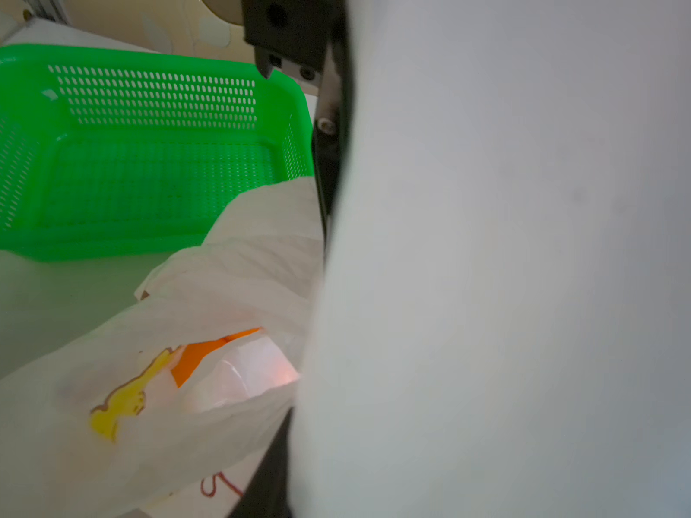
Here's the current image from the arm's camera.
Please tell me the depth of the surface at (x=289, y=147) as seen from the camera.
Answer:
Its depth is about 0.439 meters.
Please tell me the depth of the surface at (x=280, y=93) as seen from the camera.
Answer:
Its depth is about 0.426 meters.
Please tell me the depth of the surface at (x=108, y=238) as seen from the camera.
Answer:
Its depth is about 0.283 meters.
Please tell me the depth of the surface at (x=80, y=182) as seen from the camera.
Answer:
Its depth is about 0.375 meters.
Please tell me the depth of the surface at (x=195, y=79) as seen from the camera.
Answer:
Its depth is about 0.403 meters.
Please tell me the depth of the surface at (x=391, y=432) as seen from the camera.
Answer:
Its depth is about 0.066 meters.
